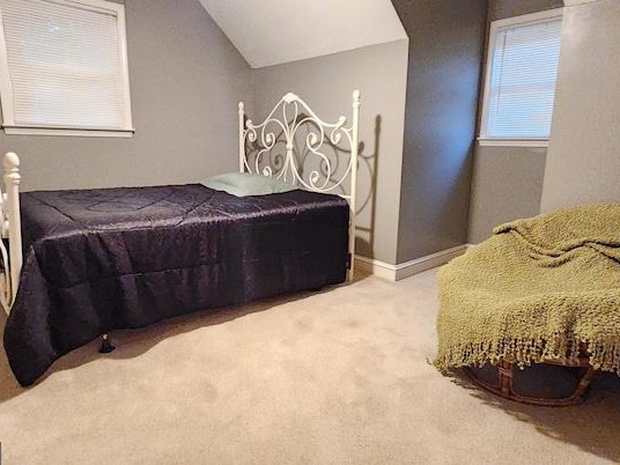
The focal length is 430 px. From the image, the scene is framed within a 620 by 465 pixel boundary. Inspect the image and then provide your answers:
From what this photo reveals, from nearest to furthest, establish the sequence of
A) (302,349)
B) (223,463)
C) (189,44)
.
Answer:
(223,463), (302,349), (189,44)

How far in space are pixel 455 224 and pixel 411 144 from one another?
2.96 ft

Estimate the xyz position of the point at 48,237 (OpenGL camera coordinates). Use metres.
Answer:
(-1.05, -0.02, -1.70)

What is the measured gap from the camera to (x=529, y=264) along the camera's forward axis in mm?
1869

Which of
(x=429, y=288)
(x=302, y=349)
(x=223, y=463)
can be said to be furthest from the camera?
(x=429, y=288)

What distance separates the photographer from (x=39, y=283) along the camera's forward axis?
5.40ft

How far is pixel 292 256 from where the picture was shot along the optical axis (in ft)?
8.32

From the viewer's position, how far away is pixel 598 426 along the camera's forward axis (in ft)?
4.86

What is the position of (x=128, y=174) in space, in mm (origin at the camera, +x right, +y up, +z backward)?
(-1412, 455, -3307)

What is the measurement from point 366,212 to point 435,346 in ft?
4.40

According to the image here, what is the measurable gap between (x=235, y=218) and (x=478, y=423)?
1457 millimetres

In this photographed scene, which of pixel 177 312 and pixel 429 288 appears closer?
pixel 177 312

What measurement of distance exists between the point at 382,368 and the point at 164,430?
2.97 feet

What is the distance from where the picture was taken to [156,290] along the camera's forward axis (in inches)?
79.3

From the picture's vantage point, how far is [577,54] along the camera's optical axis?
2025mm

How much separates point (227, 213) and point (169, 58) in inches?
70.5

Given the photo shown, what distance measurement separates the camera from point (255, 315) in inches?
93.7

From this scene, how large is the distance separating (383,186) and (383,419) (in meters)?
1.83

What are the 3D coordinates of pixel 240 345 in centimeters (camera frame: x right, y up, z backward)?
(-33, -53, -202)

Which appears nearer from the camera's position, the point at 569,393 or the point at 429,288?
the point at 569,393

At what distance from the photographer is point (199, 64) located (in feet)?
11.6

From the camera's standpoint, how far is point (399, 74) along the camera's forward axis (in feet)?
9.23

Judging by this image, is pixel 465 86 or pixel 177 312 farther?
pixel 465 86
